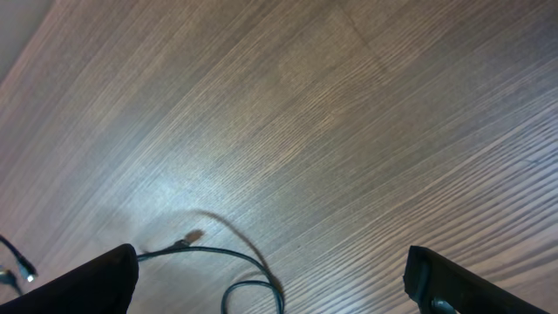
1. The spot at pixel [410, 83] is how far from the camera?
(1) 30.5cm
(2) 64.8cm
1
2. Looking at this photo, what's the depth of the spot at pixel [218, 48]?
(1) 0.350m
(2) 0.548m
1
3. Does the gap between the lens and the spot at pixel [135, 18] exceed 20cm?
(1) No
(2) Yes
2
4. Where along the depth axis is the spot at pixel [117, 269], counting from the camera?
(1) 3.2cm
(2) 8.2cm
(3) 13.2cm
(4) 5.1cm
2
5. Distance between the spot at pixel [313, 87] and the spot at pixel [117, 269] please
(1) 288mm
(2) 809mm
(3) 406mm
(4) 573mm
1
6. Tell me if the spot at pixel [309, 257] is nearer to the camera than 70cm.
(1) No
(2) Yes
2
